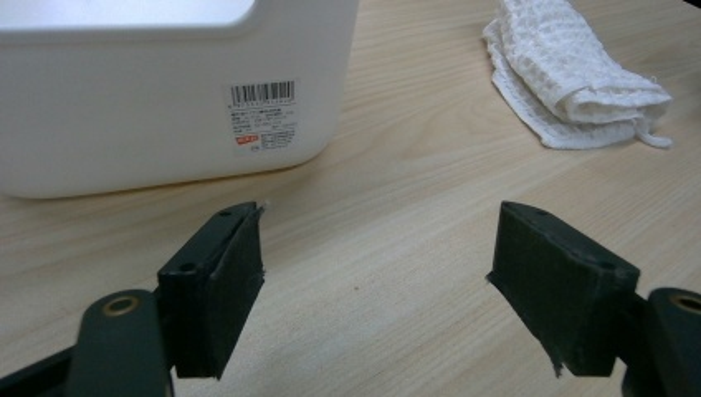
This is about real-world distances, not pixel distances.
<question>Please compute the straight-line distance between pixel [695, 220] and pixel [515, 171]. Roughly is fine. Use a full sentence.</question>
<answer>As the crow flies, pixel [695, 220] to pixel [515, 171] is 11cm.</answer>
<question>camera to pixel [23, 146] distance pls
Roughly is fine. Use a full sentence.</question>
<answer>From the viewpoint of this photo, pixel [23, 146] is 14cm away.</answer>
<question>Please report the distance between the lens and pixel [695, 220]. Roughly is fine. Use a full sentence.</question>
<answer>Relative to the camera, pixel [695, 220] sits at a depth of 22cm.</answer>
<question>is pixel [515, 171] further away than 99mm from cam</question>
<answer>Yes.</answer>
